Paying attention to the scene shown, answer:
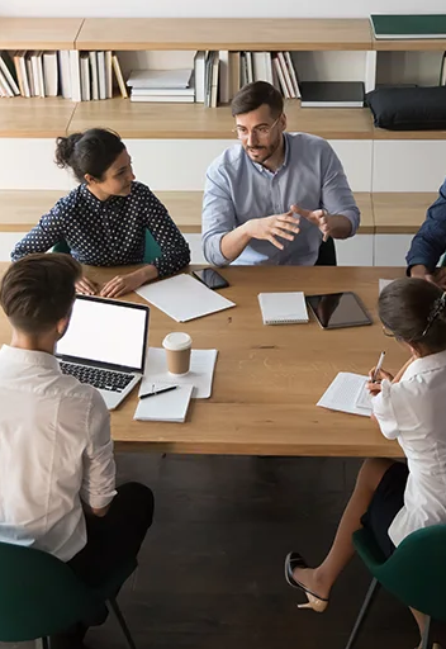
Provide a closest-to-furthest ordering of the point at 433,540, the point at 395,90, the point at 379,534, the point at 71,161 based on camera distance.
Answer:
1. the point at 433,540
2. the point at 379,534
3. the point at 71,161
4. the point at 395,90

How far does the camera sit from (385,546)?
265 cm

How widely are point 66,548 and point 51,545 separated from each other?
0.05 meters

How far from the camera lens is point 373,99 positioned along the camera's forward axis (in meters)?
4.74

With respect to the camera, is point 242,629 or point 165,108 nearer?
point 242,629

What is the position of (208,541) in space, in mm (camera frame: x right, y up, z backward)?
(-48, -726, -3369)

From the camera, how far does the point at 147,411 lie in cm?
264

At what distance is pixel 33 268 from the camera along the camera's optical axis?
236 centimetres

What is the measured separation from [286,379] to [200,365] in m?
0.25

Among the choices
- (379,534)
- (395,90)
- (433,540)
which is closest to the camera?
(433,540)

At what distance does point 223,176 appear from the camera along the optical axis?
359 cm

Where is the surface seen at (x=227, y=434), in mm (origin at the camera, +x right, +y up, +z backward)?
(12, -279, -2557)

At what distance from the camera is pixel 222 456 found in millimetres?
3764

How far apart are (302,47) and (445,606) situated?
2.98 m

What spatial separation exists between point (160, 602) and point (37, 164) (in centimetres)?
249

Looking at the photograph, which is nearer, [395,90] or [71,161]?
[71,161]

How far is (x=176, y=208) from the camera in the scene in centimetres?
477

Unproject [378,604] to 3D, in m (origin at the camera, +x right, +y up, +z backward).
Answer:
(0.48, -0.86, -3.11)

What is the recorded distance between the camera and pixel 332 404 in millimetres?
2655

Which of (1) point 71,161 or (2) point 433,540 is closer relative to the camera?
(2) point 433,540

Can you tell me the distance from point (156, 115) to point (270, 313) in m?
2.06

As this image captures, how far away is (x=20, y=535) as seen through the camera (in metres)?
2.41

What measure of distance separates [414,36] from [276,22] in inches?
28.0
